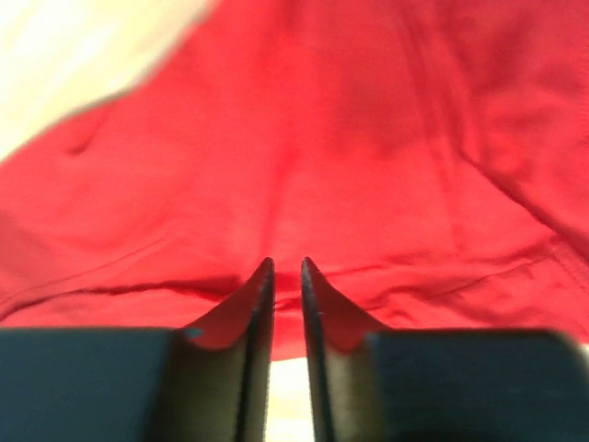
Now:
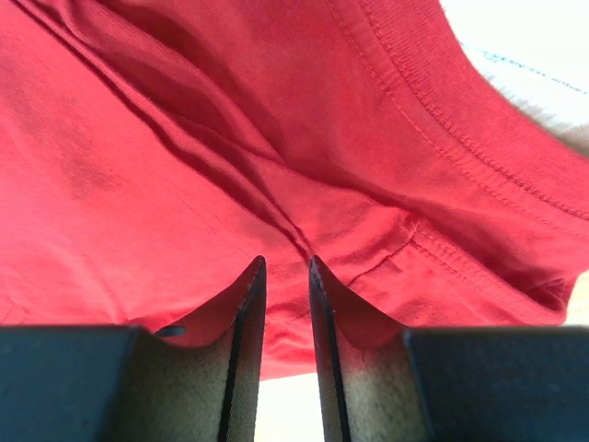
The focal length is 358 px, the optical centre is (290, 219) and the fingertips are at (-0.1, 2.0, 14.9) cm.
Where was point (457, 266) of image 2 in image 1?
[585, 283]
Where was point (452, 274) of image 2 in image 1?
[578, 289]
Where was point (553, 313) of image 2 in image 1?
out of view
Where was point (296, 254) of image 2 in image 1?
[452, 246]
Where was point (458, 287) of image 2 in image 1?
[580, 301]
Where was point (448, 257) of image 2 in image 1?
[580, 274]
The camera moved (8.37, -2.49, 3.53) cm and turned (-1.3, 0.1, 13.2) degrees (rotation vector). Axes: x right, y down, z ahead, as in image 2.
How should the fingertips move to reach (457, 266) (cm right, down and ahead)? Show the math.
Match in image 1: (585, 283)
Lens distortion: small
With the camera's turn undone = (585, 283) rotated by (1.3, -0.1, -13.2) degrees = (589, 206)
Shift in x = 589 − 457 = 132 px
Pixels from centre = 589 − 290 = 299 px
Depth = (focal length × move right − pixels from centre × move ahead) ÷ shift = (358 × 8.37 − 299 × 3.53) ÷ 132 = (2996.46 − 1055.47) ÷ 132 = 1940.99 ÷ 132 = 14.7 cm
Right of the camera = (x − centre x) × depth ÷ focal length = (457 − 290) × 14.7 ÷ 358 = 6.9 cm
Down from the camera = (y − centre y) × depth ÷ focal length = (266 − 219) × 14.7 ÷ 358 = 1.9 cm
Offset = (right, down, depth) − fingertips = (6.9, 1.9, 14.7) − (-0.1, 2.0, 14.9) = (7.0, -0.1, -0.2) cm
If I closed now, would that point be between the fingertips? no
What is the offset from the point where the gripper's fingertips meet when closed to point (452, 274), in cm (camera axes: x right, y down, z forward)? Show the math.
Match in image 1: (578, 289)
Lens distortion: small
With the camera's turn undone = (578, 289) rotated by (1.3, -0.1, -13.2) degrees = (584, 213)
Shift in x = 584 − 452 = 132 px
Pixels from centre = 584 − 290 = 294 px
Depth = (focal length × move right − pixels from centre × move ahead) ÷ shift = (358 × 8.37 − 294 × 3.53) ÷ 132 = (2996.46 − 1037.82) ÷ 132 = 1958.64 ÷ 132 = 14.8 cm
Right of the camera = (x − centre x) × depth ÷ focal length = (452 − 290) × 14.8 ÷ 358 = 6.7 cm
Down from the camera = (y − centre y) × depth ÷ focal length = (274 − 219) × 14.8 ÷ 358 = 2.3 cm
Offset = (right, down, depth) − fingertips = (6.7, 2.3, 14.8) − (-0.1, 2.0, 14.9) = (6.8, 0.3, -0.1) cm
If I closed now, would that point be between the fingertips? no
